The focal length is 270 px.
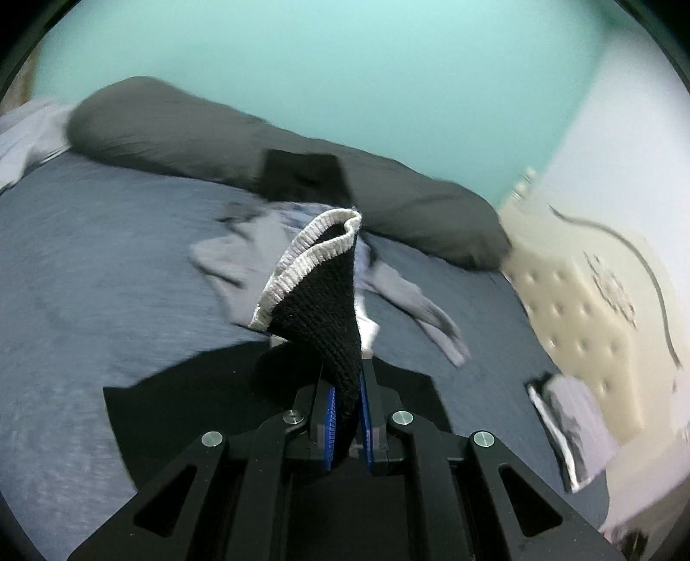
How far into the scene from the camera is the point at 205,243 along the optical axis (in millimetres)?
446

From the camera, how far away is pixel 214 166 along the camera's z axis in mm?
604

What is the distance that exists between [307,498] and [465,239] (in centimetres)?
95.0

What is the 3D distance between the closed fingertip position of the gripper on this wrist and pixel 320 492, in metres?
0.255

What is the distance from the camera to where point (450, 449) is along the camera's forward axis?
6.5 cm

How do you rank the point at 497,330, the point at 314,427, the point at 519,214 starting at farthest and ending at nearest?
the point at 519,214 > the point at 497,330 > the point at 314,427

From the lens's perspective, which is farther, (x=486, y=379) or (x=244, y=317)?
(x=486, y=379)

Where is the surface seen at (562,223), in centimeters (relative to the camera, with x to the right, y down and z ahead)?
(95.8, -31.1, 85.2)

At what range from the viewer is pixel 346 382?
9.3cm

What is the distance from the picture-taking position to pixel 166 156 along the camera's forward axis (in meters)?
0.530

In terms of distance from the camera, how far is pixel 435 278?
2.829ft

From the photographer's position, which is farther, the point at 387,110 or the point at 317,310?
the point at 387,110

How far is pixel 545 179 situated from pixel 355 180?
1.099 metres

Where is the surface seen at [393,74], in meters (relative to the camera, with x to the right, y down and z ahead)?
(0.176, -0.821, 0.732)

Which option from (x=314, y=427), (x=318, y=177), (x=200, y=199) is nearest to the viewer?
(x=314, y=427)

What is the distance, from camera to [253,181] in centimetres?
66.1

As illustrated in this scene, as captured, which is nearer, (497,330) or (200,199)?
(200,199)

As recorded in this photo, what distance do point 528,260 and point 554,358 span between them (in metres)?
0.464

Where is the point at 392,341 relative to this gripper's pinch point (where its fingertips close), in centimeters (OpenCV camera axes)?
(9.8, 6.7, 42.1)

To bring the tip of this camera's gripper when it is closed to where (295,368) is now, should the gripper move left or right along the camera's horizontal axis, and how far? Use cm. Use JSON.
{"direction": "left", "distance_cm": 2.7}

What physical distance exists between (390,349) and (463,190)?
0.842 metres

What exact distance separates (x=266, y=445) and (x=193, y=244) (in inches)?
20.44

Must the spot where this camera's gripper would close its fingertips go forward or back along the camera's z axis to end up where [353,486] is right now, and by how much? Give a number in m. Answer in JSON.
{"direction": "forward", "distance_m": 0.155}

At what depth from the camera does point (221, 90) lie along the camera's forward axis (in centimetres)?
66.1

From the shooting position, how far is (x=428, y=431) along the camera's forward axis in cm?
6.9

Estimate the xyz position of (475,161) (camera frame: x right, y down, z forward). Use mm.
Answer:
(596, -612, 1012)

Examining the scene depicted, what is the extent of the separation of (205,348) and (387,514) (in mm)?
352
